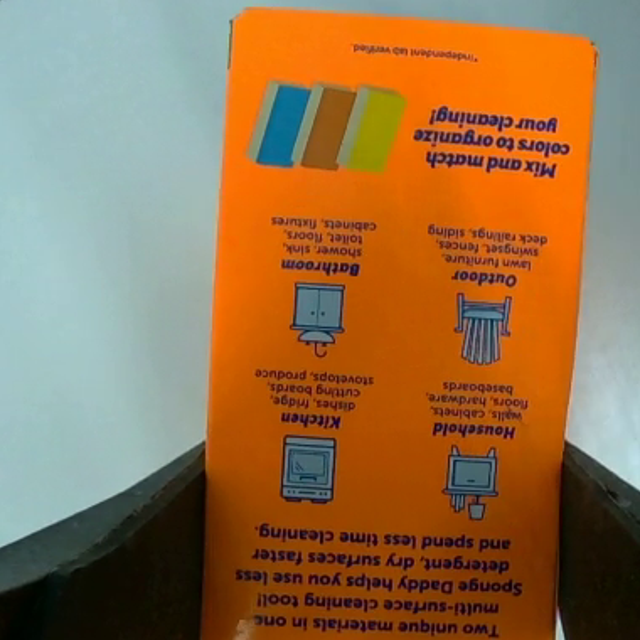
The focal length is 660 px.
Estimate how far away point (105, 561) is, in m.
0.086
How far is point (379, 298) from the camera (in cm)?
11.9
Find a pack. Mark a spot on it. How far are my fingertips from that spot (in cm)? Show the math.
Where the fingertips would meet: pixel (384, 452), depth ≈ 14.9 cm
Pack: pixel (401, 290), depth ≈ 11.9 cm
Forward = object depth − fingertip depth = 11.9 − 14.9 = -3.0 cm
Right of the fingertips ≈ 0.4 cm
Down from the fingertips ≈ -3.3 cm
Total distance = √(forward² + right² + down²) = √((-3.0)² + 0.4² + (-3.3)²) = 4.5 cm
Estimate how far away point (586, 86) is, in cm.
12.1
